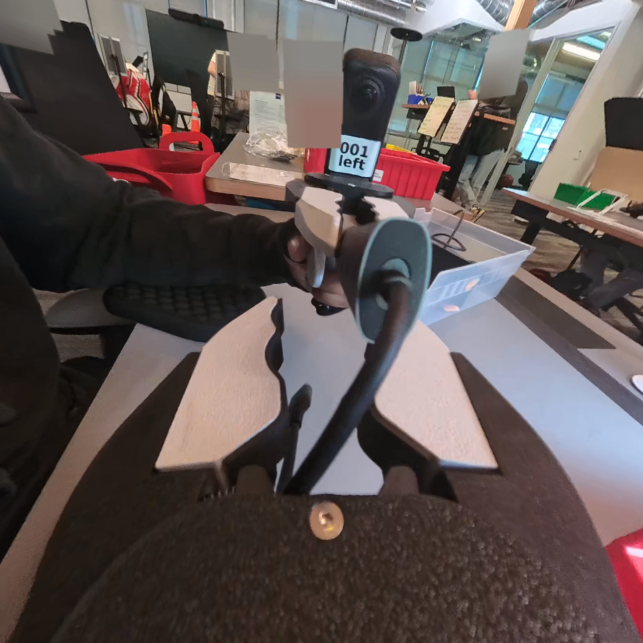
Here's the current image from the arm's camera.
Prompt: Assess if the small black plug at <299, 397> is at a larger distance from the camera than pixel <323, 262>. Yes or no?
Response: yes

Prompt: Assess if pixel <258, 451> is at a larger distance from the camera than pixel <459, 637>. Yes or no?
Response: yes

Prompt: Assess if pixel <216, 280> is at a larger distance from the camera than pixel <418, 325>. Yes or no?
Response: yes

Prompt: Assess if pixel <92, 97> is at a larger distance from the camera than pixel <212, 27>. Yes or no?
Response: no

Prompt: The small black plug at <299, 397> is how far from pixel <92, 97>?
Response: I get 112.9 cm.

